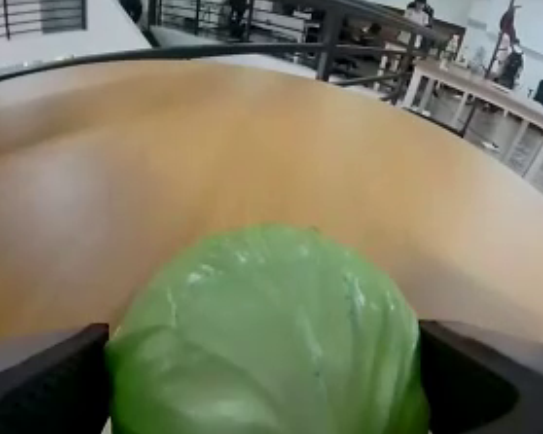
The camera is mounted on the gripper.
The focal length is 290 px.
> Which is closer: point <12, 84>, point <193, 421>?
Point <193, 421>.
> Point <417, 176> or point <55, 197>, farther from camera?
Point <417, 176>.
> For this image, determine the depth of point <181, 392>. No need to be exact.
Approx. 8 centimeters.
> Depth check: which is nearer the camera, point <189, 380> or point <306, 26>?
Point <189, 380>.
